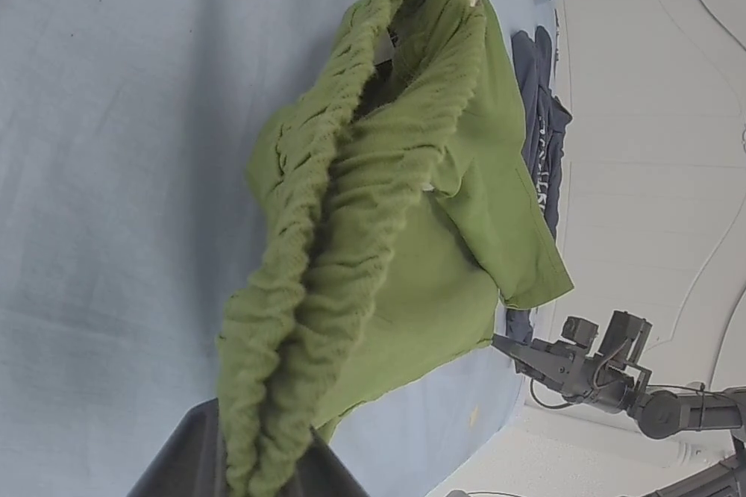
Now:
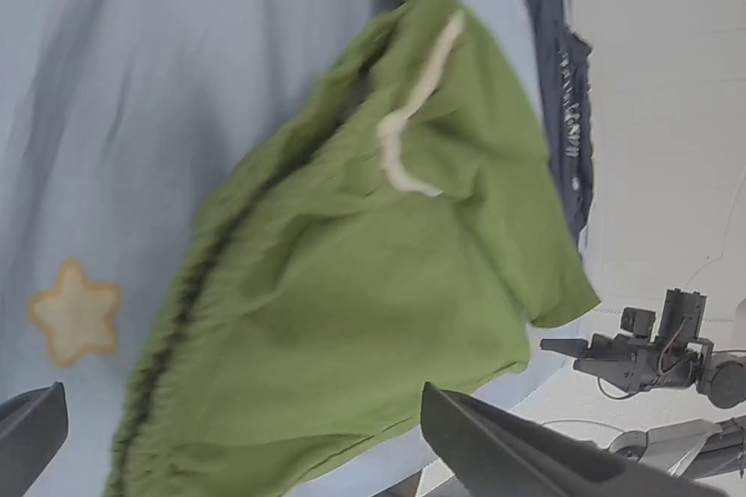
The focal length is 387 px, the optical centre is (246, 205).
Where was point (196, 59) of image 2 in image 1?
[86, 152]
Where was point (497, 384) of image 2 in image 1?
[427, 467]
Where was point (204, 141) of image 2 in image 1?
[87, 264]
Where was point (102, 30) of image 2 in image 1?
out of view
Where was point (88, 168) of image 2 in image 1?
out of view
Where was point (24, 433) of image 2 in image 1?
on the gripper
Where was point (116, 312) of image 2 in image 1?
out of view
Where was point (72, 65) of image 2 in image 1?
out of view
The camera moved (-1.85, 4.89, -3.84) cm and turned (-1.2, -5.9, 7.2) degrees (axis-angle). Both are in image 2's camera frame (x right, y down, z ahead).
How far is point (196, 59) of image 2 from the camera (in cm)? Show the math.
Match in image 1: (86, 152)
Lens distortion: too large to triangulate
Depth by eye: about 15.8 cm
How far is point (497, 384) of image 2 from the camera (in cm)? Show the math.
Match in image 1: (427, 467)
Lens distortion: too large to triangulate
Depth by eye: about 38.0 cm
